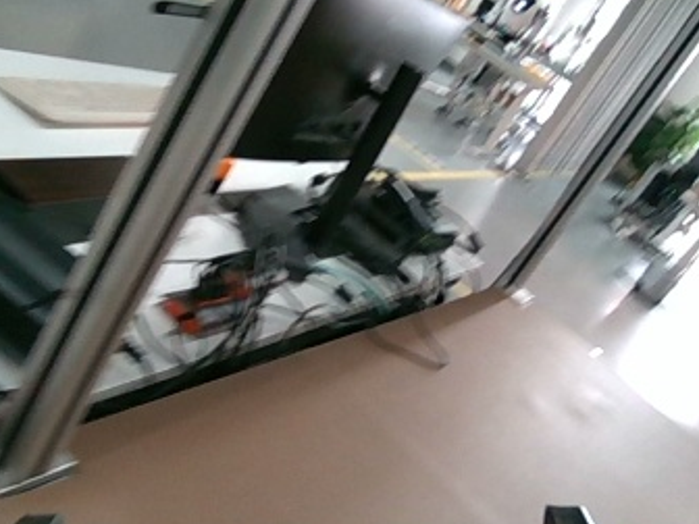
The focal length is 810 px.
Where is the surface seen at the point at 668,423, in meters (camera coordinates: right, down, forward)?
(0.617, 0.310, 1.561)

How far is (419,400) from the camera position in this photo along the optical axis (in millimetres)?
1094

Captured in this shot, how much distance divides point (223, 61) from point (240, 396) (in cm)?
49.0

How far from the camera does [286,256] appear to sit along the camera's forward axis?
45.46 inches

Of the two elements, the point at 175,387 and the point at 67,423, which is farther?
the point at 175,387

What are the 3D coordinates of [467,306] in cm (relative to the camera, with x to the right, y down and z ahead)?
(21.9, 8.2, 150.3)

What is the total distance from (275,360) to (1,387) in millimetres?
381

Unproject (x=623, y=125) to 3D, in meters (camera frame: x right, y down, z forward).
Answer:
(0.500, -0.250, 1.455)

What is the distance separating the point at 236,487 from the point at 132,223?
0.339 metres

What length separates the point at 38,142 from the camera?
1095 millimetres

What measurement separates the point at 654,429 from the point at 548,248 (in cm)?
38.6

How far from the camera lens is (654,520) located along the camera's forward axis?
117.1 centimetres

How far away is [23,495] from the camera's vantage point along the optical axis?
0.621 metres

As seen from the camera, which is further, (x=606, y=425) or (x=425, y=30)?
(x=606, y=425)

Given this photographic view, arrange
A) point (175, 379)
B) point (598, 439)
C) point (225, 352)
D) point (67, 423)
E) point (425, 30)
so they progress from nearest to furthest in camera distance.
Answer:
1. point (67, 423)
2. point (175, 379)
3. point (225, 352)
4. point (425, 30)
5. point (598, 439)

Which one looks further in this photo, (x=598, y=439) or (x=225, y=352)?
(x=598, y=439)

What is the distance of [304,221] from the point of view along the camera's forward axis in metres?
1.274

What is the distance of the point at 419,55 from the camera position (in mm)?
1217

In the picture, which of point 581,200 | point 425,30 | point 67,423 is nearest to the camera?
point 67,423

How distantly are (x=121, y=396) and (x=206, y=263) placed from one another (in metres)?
0.298

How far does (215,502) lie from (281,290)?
41.3cm

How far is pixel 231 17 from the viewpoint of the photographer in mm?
467

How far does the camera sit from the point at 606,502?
1.143 metres
